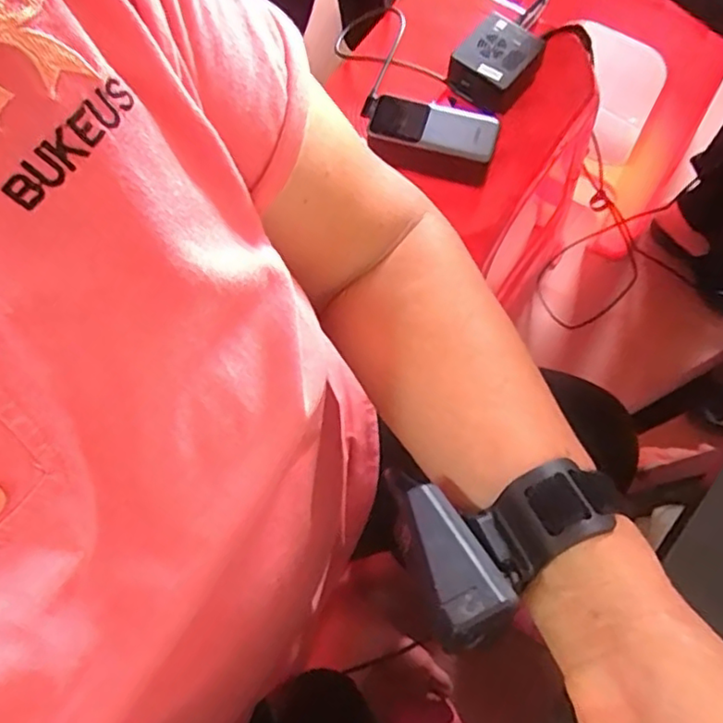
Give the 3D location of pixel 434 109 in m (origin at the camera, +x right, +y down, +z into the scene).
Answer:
(0.073, -0.254, 0.635)

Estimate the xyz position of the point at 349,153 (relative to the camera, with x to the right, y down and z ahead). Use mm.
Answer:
(-5, -98, 297)

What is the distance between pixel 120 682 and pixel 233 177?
19.3 centimetres

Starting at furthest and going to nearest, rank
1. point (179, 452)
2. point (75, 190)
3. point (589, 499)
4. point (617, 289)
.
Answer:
point (617, 289) → point (589, 499) → point (179, 452) → point (75, 190)

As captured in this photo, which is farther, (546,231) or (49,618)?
(546,231)

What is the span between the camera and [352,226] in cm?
31.2

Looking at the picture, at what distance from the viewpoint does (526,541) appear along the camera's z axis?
0.268 m

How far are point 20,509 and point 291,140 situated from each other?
164 millimetres

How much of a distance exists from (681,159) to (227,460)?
36.75 inches

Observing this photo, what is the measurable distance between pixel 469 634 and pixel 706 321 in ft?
3.247

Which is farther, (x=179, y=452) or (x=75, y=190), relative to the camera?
(x=179, y=452)

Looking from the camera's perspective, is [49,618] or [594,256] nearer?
[49,618]

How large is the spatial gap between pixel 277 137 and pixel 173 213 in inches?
2.51

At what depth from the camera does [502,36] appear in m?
0.660

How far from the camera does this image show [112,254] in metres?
0.194

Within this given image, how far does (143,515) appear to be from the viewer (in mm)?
226

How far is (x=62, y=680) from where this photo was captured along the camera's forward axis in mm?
211

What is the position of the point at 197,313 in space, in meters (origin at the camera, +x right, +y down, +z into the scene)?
(-0.057, -0.017, 0.219)

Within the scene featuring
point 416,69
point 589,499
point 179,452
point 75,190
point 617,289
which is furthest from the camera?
point 617,289

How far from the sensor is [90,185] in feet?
0.602

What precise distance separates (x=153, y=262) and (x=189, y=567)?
0.393 ft

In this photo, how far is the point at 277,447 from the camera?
0.861 ft

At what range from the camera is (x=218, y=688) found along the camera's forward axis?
342mm
